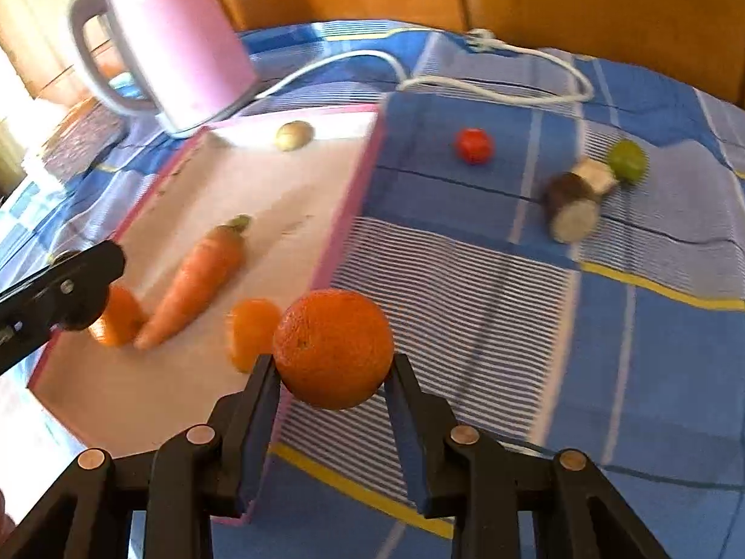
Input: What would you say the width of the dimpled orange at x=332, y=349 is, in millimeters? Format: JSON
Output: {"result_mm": 36}
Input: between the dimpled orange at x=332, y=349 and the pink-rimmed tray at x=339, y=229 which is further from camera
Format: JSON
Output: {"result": "pink-rimmed tray"}
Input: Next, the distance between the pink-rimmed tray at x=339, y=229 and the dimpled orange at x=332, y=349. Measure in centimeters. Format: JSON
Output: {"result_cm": 12.0}
